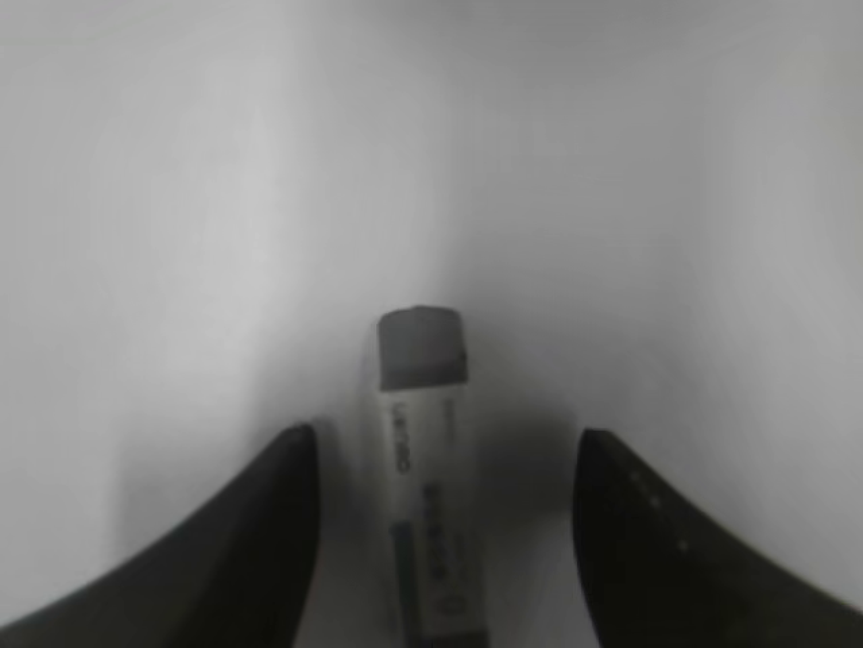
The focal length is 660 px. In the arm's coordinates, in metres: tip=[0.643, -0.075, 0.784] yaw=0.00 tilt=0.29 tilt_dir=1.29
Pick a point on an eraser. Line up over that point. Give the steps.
Eraser: at (430, 500)
Spot straight below the gripper: (446, 497)
Offset right in the picture ≈ -0.003 m
Offset up in the picture ≈ 0.002 m
Picture right, in the arm's axes = (cos(yaw), sin(yaw)) = (cos(0.00), sin(0.00)) = (1.000, 0.000)
Picture up, in the arm's axes = (-sin(yaw), cos(yaw)) = (0.000, 1.000)
Move = offset right × picture right + offset up × picture up = -0.003 × (1.000, 0.000) + 0.002 × (0.000, 1.000) = (-0.003, 0.002) m
Goal = tip + move = (0.643, -0.075) + (-0.003, 0.002) = (0.640, -0.073) m
Distance to move = √((-0.003)² + 0.002²) = 0.004 m
Already lined up (within 0.02 m)? 0.004 < 0.02, so yes
